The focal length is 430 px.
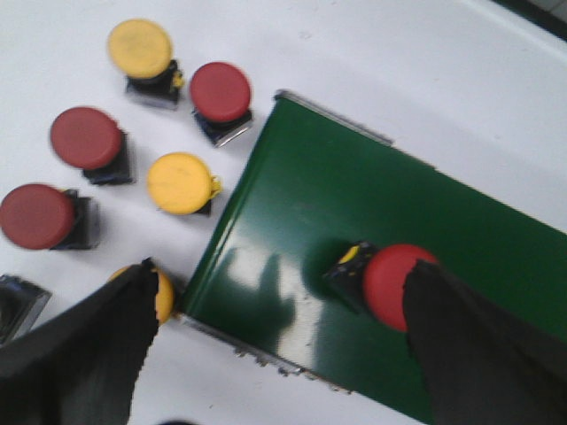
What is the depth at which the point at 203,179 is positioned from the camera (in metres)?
0.257

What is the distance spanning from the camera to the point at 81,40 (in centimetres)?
33.1

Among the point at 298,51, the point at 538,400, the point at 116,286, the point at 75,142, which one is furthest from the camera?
the point at 298,51

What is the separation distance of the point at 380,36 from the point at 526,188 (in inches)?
6.89

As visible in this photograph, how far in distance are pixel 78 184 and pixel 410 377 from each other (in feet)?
0.847

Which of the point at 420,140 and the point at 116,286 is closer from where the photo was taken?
the point at 116,286

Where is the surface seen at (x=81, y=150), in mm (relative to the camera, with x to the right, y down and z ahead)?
(-114, -24, 247)

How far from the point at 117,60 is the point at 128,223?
117 mm

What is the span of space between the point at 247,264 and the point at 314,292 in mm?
44

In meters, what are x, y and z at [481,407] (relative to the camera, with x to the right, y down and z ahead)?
(0.037, 0.040, 0.082)

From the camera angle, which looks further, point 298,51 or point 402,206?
point 298,51

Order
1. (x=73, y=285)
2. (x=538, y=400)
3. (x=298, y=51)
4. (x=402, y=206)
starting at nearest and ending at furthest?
(x=538, y=400) < (x=402, y=206) < (x=73, y=285) < (x=298, y=51)

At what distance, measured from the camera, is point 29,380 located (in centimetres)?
6.2

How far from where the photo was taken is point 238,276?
255 mm

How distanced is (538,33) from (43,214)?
0.415 meters

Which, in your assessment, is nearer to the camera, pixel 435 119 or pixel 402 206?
pixel 402 206

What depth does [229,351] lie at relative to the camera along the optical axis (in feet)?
1.032

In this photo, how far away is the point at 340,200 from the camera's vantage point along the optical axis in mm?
270

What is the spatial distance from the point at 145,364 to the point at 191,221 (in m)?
0.104

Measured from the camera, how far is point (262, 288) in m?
0.256

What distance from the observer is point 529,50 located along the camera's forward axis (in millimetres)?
384

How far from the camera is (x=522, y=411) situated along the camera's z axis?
6.9cm

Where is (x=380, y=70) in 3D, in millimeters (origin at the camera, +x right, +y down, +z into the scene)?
(80, -101, 360)
